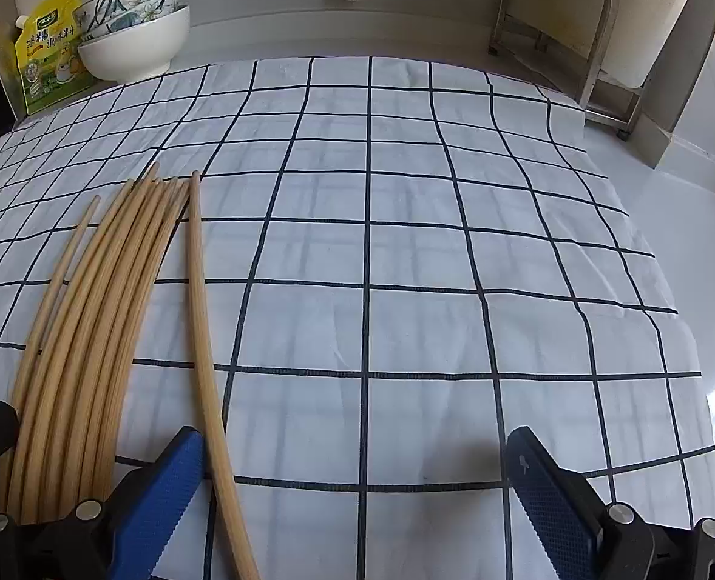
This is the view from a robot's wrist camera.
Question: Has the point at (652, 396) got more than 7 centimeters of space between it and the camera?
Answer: yes

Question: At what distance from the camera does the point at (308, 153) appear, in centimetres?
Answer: roughly 21.0 centimeters

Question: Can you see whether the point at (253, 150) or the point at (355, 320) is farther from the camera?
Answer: the point at (253, 150)

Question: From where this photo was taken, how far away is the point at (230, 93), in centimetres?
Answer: roughly 26.3 centimeters

